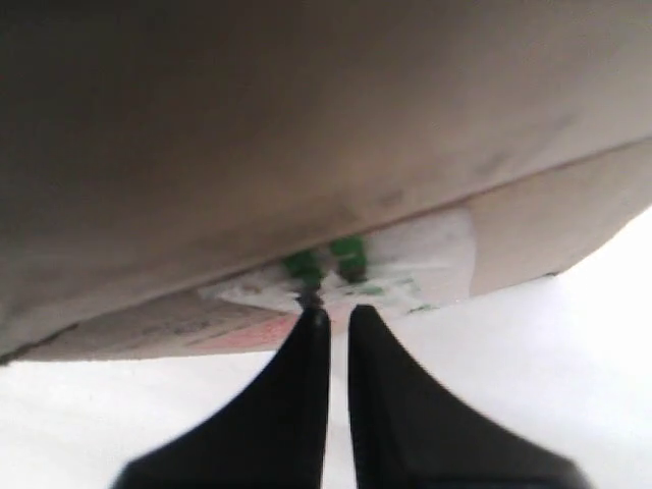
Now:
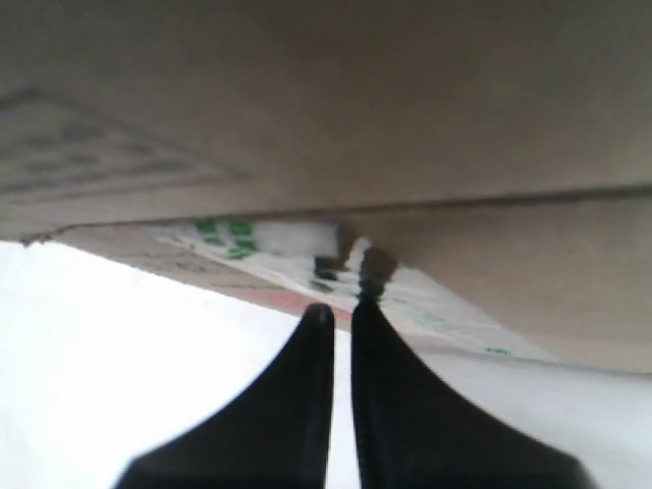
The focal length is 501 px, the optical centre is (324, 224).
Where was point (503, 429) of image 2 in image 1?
on the gripper
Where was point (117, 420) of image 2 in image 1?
out of view
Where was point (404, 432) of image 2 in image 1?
on the gripper
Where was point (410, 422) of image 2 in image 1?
on the gripper
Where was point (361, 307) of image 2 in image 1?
on the gripper
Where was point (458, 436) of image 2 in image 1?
on the gripper
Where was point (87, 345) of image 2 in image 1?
out of view
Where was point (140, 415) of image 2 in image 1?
out of view
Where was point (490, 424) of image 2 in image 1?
on the gripper
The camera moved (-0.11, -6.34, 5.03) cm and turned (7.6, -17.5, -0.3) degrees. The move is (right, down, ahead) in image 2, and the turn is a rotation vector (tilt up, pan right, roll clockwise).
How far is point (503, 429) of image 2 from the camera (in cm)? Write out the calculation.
Match in image 1: it moves with the camera, so can't triangulate
Depth by eye ≈ 6.6 cm
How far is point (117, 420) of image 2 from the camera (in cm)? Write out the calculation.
Match in image 1: out of view, so can't triangulate
Depth by eye ≈ 33.7 cm
